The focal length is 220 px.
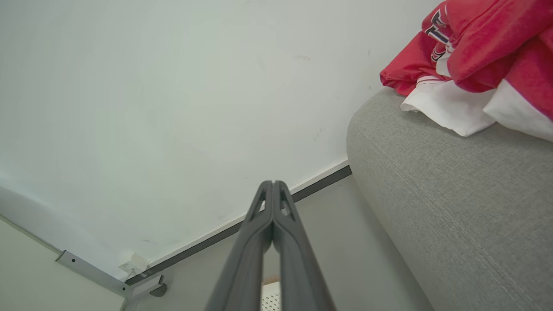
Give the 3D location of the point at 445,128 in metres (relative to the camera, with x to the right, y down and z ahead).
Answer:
(0.198, -0.032, 0.252)

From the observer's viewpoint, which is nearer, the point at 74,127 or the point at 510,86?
the point at 510,86

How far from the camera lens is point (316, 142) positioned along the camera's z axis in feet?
2.376

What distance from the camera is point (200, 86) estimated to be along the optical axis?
62.2cm

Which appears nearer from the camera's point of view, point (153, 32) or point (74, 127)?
point (153, 32)

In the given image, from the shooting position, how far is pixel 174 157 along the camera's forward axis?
0.720 metres

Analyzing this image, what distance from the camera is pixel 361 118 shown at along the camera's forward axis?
0.413 metres

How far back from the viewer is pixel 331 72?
62.4cm

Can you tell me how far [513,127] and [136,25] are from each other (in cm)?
72.7

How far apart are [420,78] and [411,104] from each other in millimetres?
68

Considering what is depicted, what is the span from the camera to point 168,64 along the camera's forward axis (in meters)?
0.591

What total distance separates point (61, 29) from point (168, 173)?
46.8 centimetres

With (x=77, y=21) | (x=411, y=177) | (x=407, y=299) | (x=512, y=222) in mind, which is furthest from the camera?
(x=77, y=21)

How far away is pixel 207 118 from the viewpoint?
0.664m

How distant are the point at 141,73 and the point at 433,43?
0.661 meters

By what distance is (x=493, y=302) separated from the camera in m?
0.148

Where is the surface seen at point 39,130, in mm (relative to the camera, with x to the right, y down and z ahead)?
(-749, -80, 648)

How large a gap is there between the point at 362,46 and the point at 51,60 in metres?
0.837

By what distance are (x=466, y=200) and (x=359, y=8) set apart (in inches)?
21.47

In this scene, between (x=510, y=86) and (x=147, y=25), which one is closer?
(x=510, y=86)

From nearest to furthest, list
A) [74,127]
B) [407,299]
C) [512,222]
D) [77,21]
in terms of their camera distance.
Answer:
1. [512,222]
2. [407,299]
3. [77,21]
4. [74,127]

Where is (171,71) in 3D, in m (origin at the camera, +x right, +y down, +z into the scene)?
(-0.288, -0.227, 0.600)

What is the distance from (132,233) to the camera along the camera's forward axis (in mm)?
869
